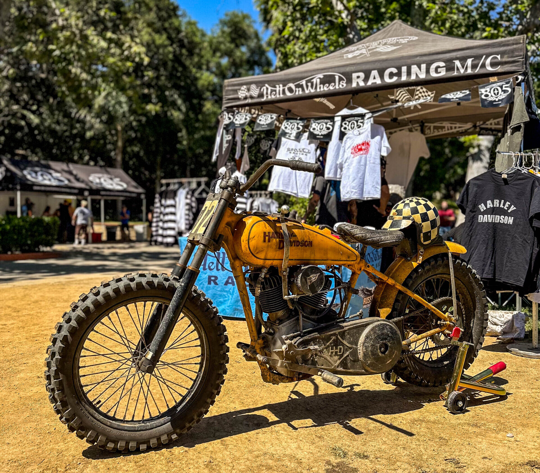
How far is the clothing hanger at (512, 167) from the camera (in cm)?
541.4
